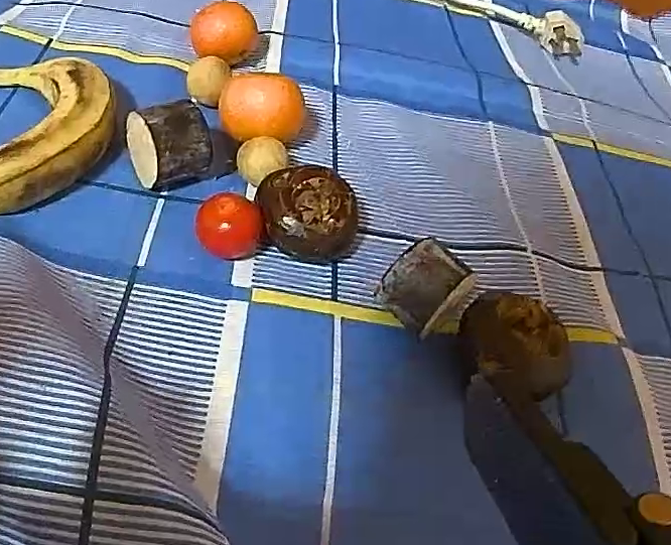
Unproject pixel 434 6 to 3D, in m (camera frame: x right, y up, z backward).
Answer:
(0.084, 0.203, -0.450)

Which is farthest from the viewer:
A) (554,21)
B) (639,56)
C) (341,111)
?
(639,56)

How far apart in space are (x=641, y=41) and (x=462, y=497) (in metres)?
0.48

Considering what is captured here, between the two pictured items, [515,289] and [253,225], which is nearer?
[253,225]

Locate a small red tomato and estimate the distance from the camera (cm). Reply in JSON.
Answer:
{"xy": [229, 226], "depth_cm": 23.3}

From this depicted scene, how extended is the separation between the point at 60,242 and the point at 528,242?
21.4cm

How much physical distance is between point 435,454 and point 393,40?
285 mm

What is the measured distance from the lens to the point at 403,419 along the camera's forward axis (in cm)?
21.4

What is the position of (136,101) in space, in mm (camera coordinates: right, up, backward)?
(-103, 89, -302)

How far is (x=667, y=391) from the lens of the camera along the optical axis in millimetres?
248

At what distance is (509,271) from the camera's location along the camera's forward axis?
278 mm

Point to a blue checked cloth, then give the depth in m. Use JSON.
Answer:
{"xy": [423, 445], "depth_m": 0.209}

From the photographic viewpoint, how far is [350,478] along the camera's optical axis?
19.4cm

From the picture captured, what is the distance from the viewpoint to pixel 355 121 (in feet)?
1.08

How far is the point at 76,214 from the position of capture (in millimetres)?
241

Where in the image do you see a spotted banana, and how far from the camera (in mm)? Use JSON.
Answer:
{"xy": [45, 138], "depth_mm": 232}

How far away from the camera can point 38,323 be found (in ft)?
0.58

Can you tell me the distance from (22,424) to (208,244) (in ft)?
0.35

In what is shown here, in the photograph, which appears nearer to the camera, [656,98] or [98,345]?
[98,345]

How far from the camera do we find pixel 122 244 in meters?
0.24
